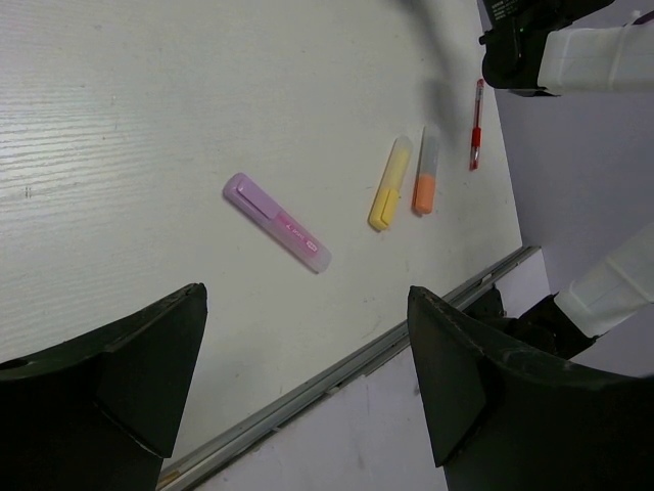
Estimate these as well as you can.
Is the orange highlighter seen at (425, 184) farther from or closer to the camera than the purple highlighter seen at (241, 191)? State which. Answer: farther
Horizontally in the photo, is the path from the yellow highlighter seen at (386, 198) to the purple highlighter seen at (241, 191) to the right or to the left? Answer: left
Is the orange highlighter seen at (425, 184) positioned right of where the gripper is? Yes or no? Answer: yes
